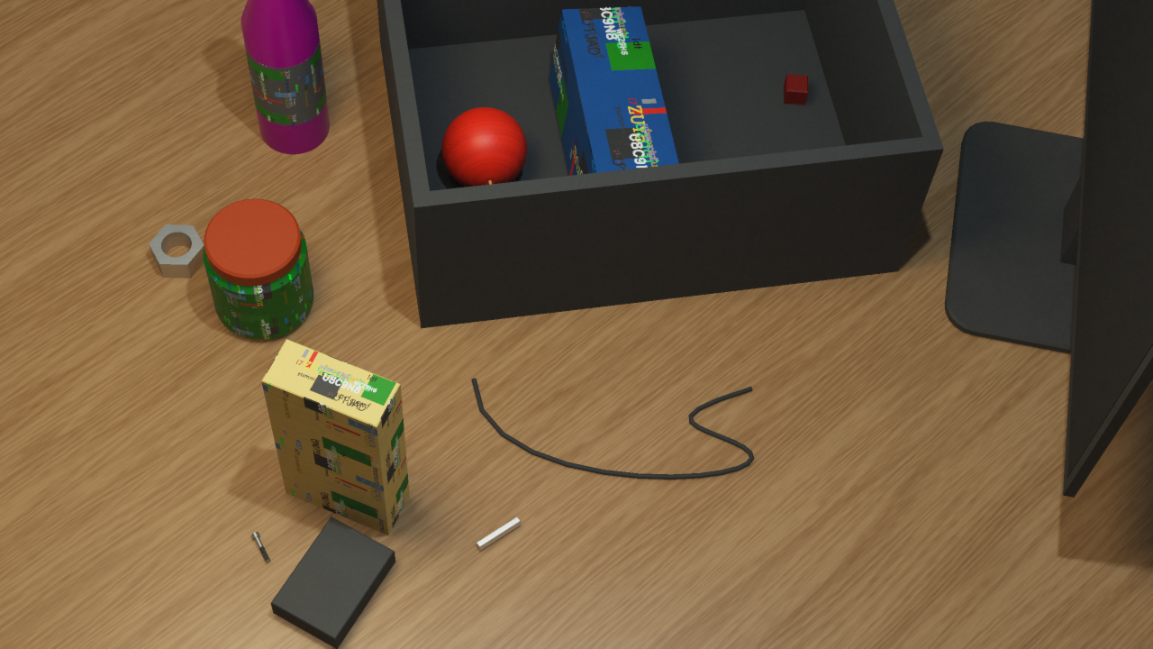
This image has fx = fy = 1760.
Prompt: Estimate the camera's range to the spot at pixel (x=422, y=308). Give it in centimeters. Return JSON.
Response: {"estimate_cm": 139}

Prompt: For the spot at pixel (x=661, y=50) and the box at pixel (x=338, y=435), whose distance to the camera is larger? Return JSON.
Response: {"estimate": "spot at pixel (x=661, y=50)"}

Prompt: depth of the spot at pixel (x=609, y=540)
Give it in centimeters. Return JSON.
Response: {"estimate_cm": 133}

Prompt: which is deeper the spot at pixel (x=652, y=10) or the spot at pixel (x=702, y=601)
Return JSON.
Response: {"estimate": "spot at pixel (x=652, y=10)"}

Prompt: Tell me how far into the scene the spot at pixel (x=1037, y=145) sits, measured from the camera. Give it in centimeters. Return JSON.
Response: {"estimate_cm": 153}

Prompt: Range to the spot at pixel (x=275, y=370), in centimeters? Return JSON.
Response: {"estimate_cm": 119}

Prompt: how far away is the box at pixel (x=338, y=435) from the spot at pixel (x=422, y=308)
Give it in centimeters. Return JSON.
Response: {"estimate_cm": 21}

